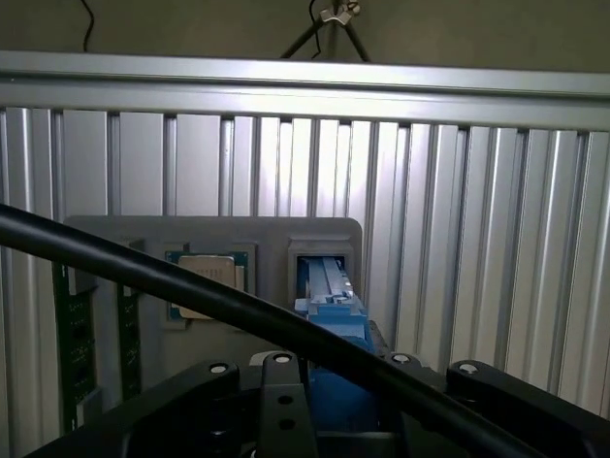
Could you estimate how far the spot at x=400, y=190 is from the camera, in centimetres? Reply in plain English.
The spot at x=400, y=190 appears at a camera distance of 26.2 cm.
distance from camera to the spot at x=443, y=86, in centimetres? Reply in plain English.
Measured from the camera, the spot at x=443, y=86 is 25.5 cm away.
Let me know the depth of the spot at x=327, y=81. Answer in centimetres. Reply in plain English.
The picture puts the spot at x=327, y=81 at a depth of 25.6 cm.
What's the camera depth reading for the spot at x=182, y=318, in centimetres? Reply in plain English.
The spot at x=182, y=318 lies at roughly 25.5 cm from the camera.
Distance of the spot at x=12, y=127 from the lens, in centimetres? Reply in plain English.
Seen from the camera, the spot at x=12, y=127 lies at a depth of 26.1 cm.
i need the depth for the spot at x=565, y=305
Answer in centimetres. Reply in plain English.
Along the camera's viewing axis, the spot at x=565, y=305 is 26.7 cm out.
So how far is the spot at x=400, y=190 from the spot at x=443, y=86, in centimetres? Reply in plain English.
In the real scene, the spot at x=400, y=190 and the spot at x=443, y=86 are separated by 7.4 cm, point to point.
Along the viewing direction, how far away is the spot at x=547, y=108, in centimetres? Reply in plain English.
The camera is separated from the spot at x=547, y=108 by 25.7 cm.
